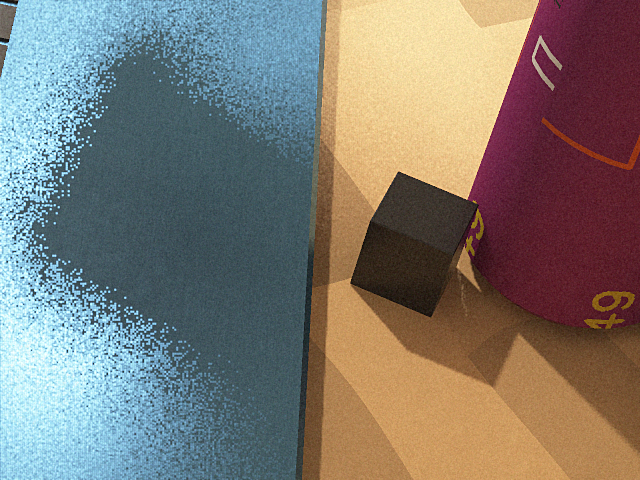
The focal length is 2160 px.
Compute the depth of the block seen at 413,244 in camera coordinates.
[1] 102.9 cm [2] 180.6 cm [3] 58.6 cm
3
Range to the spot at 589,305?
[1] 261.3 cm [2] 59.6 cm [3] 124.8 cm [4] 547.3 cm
2
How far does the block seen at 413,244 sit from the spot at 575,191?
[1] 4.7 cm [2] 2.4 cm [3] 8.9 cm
1
